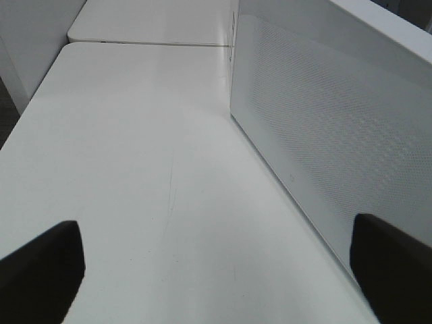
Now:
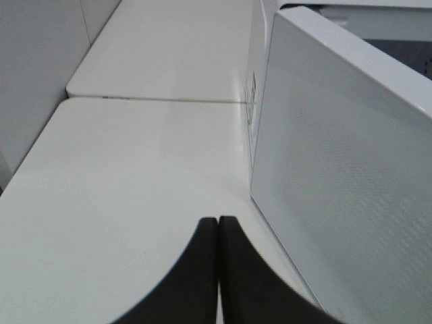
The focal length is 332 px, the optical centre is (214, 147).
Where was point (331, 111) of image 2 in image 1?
[283, 17]
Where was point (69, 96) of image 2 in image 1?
[70, 41]
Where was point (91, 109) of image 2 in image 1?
[91, 51]
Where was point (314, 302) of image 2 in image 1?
[277, 183]
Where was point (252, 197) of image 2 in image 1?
[231, 114]
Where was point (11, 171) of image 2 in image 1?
[28, 97]
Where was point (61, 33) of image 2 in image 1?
out of view
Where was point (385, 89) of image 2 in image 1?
out of view
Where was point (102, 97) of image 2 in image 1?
[101, 42]
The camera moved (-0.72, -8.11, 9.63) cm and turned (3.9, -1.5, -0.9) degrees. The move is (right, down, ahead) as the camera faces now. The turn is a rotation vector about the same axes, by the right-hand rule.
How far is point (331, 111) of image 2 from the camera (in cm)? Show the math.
Match in image 1: (283, 17)
Lens distortion: small
Without the rotation = (283, 17) rotated by (-3.9, 1.5, 0.9) degrees = (292, 43)
Shift in y = 43 − 111 = -68 px
Pixels from centre = 43 − 147 = -104 px
Depth = (focal length × move down − pixels from centre × move ahead) / shift = (332 × (-8.11) − (-104) × 9.63) / (-68) = (-2692.52 − (-1001.52)) / (-68) = -1691 / (-68) = 24.9 cm
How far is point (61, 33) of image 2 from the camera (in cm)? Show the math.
Match in image 1: out of view, so can't triangulate
Depth by eye ≈ 61.0 cm
